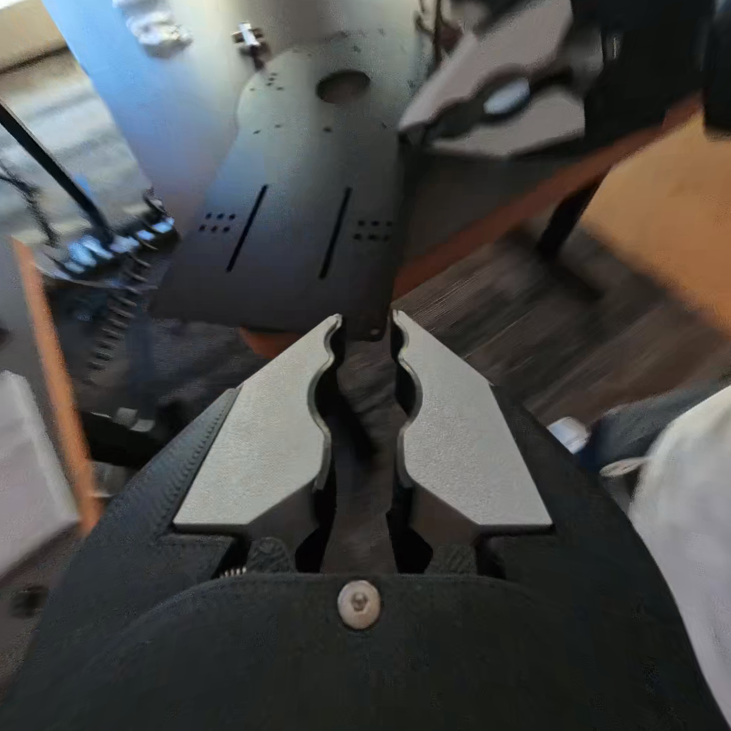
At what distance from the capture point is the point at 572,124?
18.6 centimetres

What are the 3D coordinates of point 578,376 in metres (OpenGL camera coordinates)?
(0.742, -0.032, -1.258)

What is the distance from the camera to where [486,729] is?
42 millimetres

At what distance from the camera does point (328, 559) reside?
3.561ft

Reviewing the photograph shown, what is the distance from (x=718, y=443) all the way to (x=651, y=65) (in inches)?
9.68

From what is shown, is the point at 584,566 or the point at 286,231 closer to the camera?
the point at 584,566

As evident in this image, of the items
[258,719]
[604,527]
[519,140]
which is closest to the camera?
[258,719]

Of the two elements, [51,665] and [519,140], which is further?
[519,140]

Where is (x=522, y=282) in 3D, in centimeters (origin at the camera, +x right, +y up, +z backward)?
(62.6, 33.9, -142.7)

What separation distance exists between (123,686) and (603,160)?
1.047 feet

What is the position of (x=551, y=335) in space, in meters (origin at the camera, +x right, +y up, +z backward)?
(0.686, 0.119, -1.328)

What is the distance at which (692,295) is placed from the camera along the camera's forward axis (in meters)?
1.35

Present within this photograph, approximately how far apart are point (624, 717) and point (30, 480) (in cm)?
68.9

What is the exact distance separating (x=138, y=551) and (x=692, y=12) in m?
0.26

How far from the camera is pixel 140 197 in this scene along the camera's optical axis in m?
1.78

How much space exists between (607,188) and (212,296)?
1.97 metres

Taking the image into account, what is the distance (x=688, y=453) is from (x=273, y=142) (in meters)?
0.38

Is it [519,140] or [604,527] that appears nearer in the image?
[604,527]

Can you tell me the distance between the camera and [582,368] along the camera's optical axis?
4.169ft

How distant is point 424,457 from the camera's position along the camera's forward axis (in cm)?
7.7

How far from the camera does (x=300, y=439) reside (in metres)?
0.08

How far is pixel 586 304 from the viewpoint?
1.37 metres

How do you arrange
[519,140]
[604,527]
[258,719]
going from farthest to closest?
[519,140], [604,527], [258,719]
